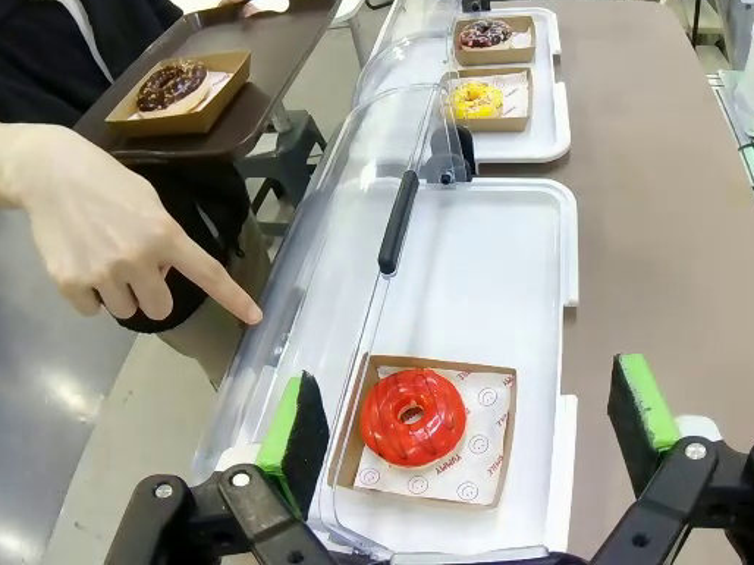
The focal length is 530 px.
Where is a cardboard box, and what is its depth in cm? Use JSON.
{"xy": [495, 55], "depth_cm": 85.3}
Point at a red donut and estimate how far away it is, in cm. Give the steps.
Position in the image: (412, 421)
Opposite edges: (364, 440), (459, 396)
Span in the image = √((459 − 364)² + (440 − 396)²) = 105 px
Real span ≈ 9.1 cm
Distance from the camera = focal length × real span ÷ span in the image = 530 × 9.1 ÷ 105 = 45.9 cm
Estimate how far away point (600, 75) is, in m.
0.813
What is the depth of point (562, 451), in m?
0.407
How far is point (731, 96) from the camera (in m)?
0.966
